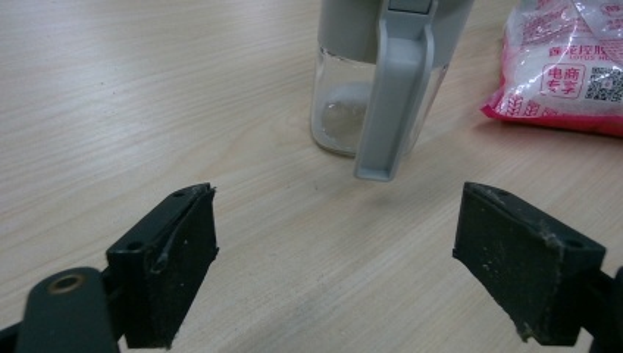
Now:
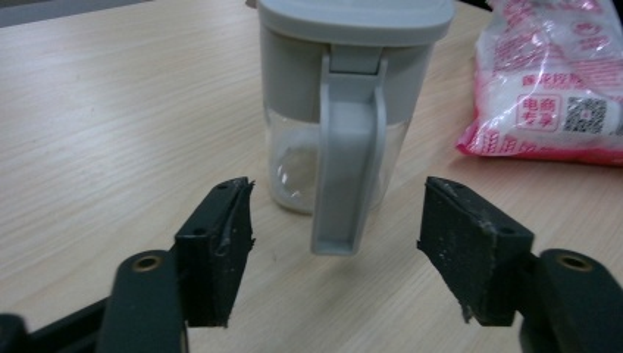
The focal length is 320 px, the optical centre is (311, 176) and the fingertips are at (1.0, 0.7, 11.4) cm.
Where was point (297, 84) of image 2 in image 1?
[354, 23]
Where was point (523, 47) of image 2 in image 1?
[552, 23]
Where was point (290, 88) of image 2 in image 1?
[346, 28]
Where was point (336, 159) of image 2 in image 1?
[387, 87]
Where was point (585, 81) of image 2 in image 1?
[609, 55]
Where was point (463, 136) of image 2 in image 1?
[489, 101]
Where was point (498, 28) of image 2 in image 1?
[529, 7]
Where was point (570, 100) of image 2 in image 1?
[594, 70]
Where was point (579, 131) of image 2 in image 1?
[600, 99]
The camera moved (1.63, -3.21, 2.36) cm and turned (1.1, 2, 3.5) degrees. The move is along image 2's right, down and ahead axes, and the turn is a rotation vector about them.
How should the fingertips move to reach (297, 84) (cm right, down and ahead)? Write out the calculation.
Same point in image 1: (354, 23)
Lens distortion: small
With the camera's turn undone = (354, 23) rotated by (-1.1, -2, -3.5) degrees = (333, 29)
Parallax in y = 29 − 84 = -55 px
Pixels from centre = 29 − 176 = -147 px
Depth = (focal length × move down − pixels from centre × move ahead) / parallax = (320 × (-3.21) − (-147) × 2.36) / (-55) = (-1027.2 − (-346.92)) / (-55) = -680.28 / (-55) = 12.4 cm
Right of the camera = (x − centre x) × depth / focal length = (297 − 311) × 12.4 / 320 = -0.5 cm
Down from the camera = (y − centre y) × depth / focal length = (84 − 176) × 12.4 / 320 = -3.6 cm
From the fingertips = (right, down, depth) − fingertips = (-0.5, -3.6, 12.4) − (1.0, 0.7, 11.4) = (-1.5, -4.3, 1.0) cm
Between the fingers? no
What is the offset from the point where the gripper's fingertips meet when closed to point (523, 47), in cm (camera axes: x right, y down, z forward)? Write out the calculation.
Same point in image 1: (552, 23)
Lens distortion: small
With the camera's turn undone = (552, 23) rotated by (-1.1, -2, -3.5) degrees = (524, 21)
Parallax in y = 21 − 47 = -26 px
Pixels from centre = 21 − 176 = -155 px
Depth = (focal length × move down − pixels from centre × move ahead) / parallax = (320 × (-3.21) − (-155) × 2.36) / (-26) = (-1027.2 − (-365.8)) / (-26) = -661.4 / (-26) = 25.4 cm
Right of the camera ≈ 17.0 cm
Down from the camera ≈ -10.4 cm
From the fingertips = (right, down, depth) − fingertips = (17.0, -10.4, 25.4) − (1.0, 0.7, 11.4) = (16.0, -11.1, 14.0) cm
Between the fingers? no
